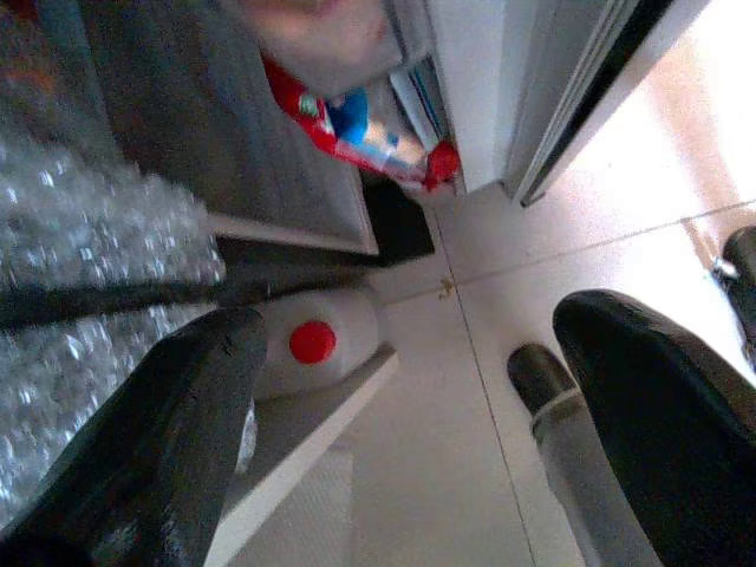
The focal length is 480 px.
**width check, the red cap vs 2 cm: is it wider
(yes/no)**
Yes

